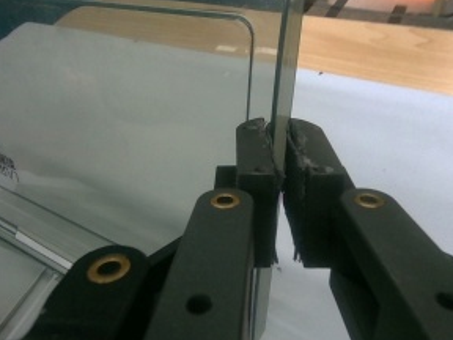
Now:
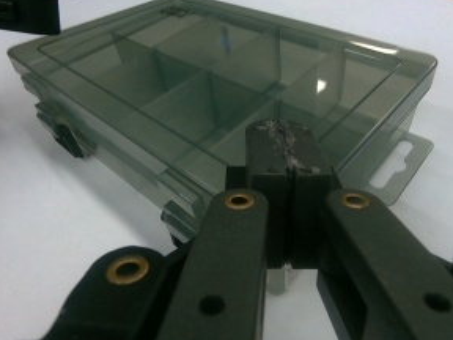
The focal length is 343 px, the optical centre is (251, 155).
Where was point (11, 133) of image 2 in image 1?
out of view
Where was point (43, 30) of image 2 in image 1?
moved
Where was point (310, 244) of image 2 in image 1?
on the gripper
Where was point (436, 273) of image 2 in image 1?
on the gripper
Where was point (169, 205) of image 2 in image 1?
out of view
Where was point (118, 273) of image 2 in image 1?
on the gripper
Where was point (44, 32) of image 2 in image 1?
moved
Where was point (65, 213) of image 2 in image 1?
out of view
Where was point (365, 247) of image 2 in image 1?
on the gripper
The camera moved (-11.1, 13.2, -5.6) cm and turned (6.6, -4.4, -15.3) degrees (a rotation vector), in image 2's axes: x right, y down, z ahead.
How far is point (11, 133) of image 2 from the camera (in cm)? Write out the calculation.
In image 1: out of view, so can't triangulate
Depth ~ 23.4 cm
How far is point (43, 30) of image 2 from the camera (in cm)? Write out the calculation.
In image 1: it moved, so can't triangulate
Depth ~ 18.9 cm
